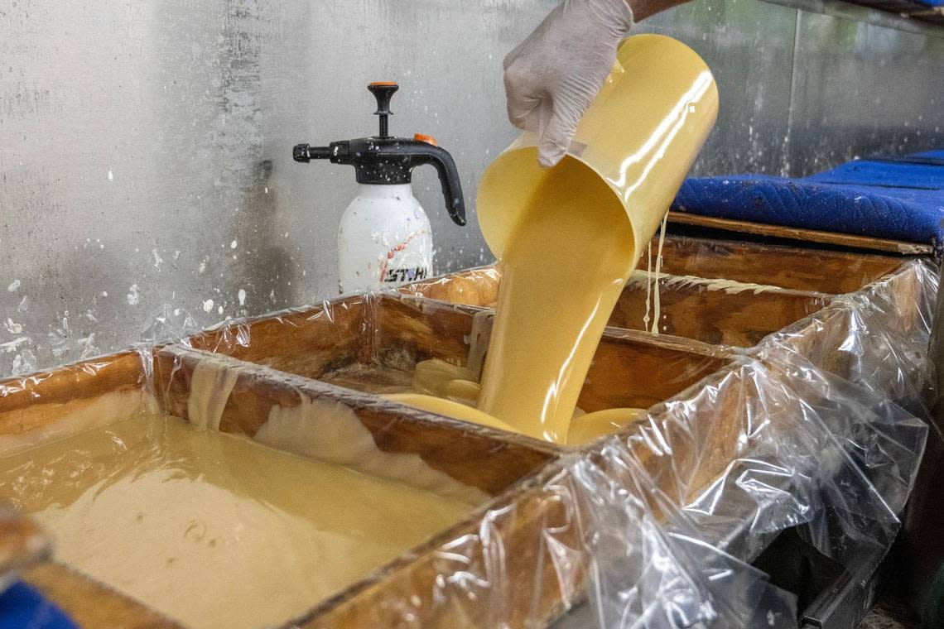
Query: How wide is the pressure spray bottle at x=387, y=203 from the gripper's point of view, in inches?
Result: Around 8.9 inches across.
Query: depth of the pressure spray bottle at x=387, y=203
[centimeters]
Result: The pressure spray bottle at x=387, y=203 sits about 171.1 centimeters away.
